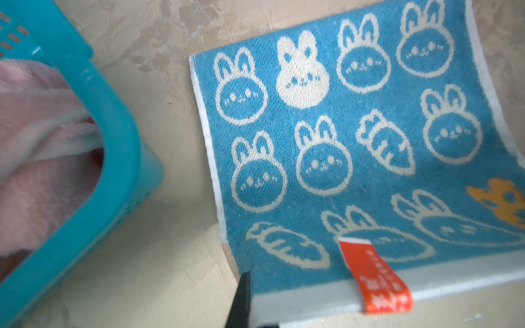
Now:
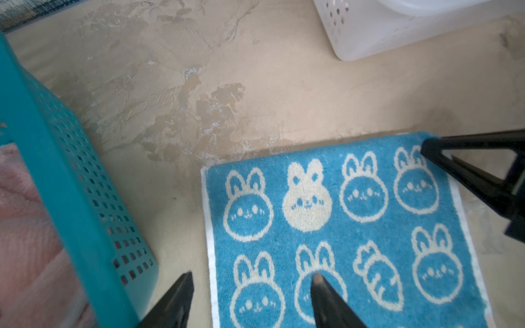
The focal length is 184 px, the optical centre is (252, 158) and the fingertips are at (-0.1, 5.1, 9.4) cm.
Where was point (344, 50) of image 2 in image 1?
out of view
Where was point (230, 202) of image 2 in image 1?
[220, 85]
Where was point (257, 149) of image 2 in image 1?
[244, 38]
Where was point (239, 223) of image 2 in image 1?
[233, 107]
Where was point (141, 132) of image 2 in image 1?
[128, 48]
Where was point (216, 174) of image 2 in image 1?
[204, 58]
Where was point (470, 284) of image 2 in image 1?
[492, 140]
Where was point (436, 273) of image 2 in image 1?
[450, 134]
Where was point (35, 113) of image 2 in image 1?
out of view
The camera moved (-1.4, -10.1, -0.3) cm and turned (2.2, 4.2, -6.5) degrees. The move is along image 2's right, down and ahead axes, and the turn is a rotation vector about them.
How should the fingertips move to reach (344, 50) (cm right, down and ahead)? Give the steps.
In image 1: out of view, so can't triangulate
Depth by eye ≈ 19.8 cm
Right of the camera ≈ 10.0 cm
Down from the camera ≈ -10.9 cm
From the fingertips = (right, down, depth) - fingertips = (10.0, -10.9, 19.8) - (-0.1, 5.1, 9.4) = (10.1, -16.0, 10.4) cm
Is that point where the fingertips would close? no
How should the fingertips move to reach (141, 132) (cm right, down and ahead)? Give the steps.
In image 1: (128, 48)
Lens distortion: small
Corrected for the turn = (128, 48) rotated by (-2.2, -4.2, 6.5) degrees = (124, 38)
Shift in y = 38 - 132 = -94 px
Pixels from centre = 38 - 158 = -120 px
Depth = (focal length * move down - pixels from centre * move ahead) / shift = (184 * (-10.1) - (-120) * (-0.3)) / (-94) = (-1858.4 - 36) / (-94) = -1894.4 / (-94) = 20.2 cm
Right of the camera ≈ -12.1 cm
Down from the camera ≈ -2.6 cm
From the fingertips = (right, down, depth) - fingertips = (-12.1, -2.6, 20.2) - (-0.1, 5.1, 9.4) = (-12.0, -7.7, 10.8) cm
Is that point where the fingertips would close? no
